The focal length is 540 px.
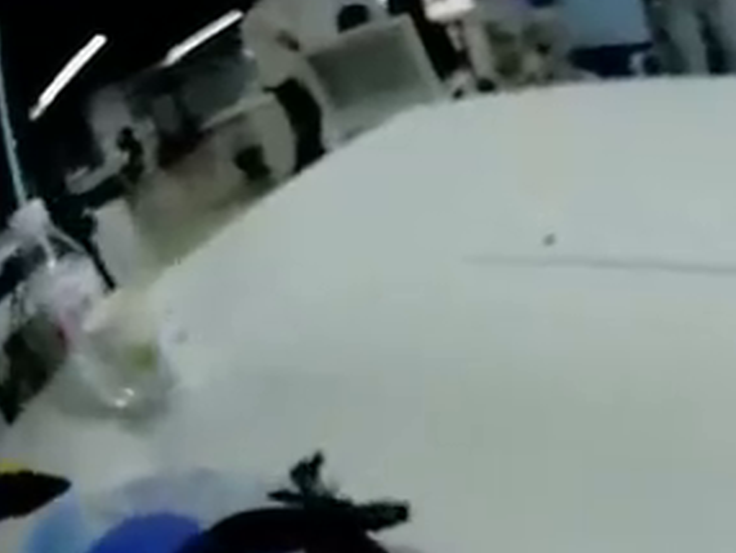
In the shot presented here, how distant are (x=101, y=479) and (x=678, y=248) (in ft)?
1.359

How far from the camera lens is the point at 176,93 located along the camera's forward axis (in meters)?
4.768

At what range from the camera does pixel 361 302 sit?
0.390 m

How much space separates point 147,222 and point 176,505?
4874mm

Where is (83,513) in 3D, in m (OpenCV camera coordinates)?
(-0.186, 0.133, 0.286)

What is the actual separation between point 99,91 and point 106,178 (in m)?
0.847

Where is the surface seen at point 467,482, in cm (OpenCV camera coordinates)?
(4.0, 8.5, 21.1)

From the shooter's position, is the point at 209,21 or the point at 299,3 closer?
the point at 299,3

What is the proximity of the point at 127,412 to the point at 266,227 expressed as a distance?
32.5cm

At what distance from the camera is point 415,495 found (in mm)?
216

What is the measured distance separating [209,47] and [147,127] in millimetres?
911

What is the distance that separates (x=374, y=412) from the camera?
0.277 m

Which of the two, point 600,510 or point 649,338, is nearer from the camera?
point 600,510

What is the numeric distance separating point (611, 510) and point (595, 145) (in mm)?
444

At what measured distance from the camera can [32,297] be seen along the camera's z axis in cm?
37.2

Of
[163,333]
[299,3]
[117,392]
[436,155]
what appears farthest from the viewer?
[299,3]

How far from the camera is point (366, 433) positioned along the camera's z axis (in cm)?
26.4

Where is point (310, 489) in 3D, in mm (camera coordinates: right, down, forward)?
(-26, 84, 209)

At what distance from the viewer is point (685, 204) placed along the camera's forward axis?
0.350 metres

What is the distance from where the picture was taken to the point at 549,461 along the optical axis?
0.667 feet

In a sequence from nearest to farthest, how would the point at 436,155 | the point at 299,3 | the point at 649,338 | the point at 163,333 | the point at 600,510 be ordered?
the point at 600,510
the point at 649,338
the point at 163,333
the point at 436,155
the point at 299,3

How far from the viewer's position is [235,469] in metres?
0.281

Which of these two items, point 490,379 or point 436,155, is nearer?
point 490,379
